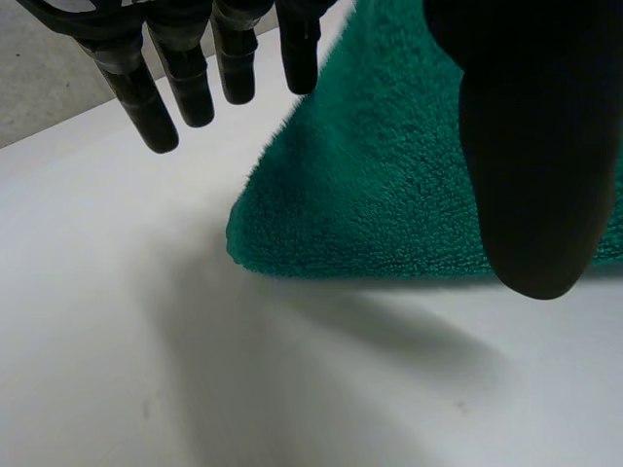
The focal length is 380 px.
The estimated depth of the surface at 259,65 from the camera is 53.4 centimetres.
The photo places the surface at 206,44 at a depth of 60.9 centimetres.
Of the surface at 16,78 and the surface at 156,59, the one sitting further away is the surface at 156,59.
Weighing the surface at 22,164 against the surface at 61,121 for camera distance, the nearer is the surface at 22,164.
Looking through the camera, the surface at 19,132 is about 49.8 centimetres away.
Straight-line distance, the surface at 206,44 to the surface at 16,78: 26.7 centimetres.
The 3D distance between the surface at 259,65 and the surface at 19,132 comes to 32.9 centimetres.
